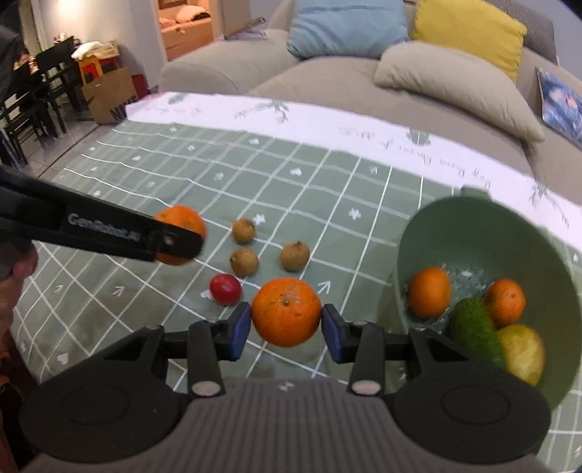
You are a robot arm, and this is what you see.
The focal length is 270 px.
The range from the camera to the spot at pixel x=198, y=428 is 4.0 centimetres.
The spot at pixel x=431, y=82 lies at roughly 47.5 centimetres from the camera.
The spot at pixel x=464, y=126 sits 45.1 centimetres from the camera.
